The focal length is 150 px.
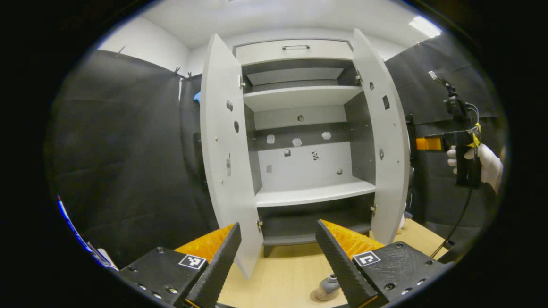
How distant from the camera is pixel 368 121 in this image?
1.570ft

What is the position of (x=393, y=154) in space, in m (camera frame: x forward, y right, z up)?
(0.344, 0.352, 0.001)

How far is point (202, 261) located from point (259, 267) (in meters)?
0.605

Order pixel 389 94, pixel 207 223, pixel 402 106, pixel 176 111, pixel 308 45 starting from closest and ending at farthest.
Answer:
1. pixel 402 106
2. pixel 389 94
3. pixel 308 45
4. pixel 176 111
5. pixel 207 223

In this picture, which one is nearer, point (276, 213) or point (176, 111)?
point (276, 213)

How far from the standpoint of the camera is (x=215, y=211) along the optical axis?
25.2cm

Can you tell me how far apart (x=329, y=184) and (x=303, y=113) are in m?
0.416

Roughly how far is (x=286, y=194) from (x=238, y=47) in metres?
0.737

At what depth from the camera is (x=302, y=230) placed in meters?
0.553

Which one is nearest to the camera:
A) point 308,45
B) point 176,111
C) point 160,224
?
point 308,45

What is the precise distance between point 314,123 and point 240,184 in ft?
1.729

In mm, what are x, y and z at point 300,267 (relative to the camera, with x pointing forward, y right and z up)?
(440, 103, -524)

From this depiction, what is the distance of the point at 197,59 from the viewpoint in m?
1.296

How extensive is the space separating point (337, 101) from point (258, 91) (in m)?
0.410

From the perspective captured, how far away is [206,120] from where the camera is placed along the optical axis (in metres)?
0.250

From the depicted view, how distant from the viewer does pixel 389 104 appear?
1.055ft

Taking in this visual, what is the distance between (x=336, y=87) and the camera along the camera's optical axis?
1.592 feet

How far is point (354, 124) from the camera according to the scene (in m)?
0.613

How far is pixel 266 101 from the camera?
600mm

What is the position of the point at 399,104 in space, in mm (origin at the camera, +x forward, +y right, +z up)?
(277, 333, 154)

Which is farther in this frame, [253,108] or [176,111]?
[176,111]

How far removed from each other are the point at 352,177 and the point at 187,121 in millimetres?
1190

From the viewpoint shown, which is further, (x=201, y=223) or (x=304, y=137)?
(x=201, y=223)
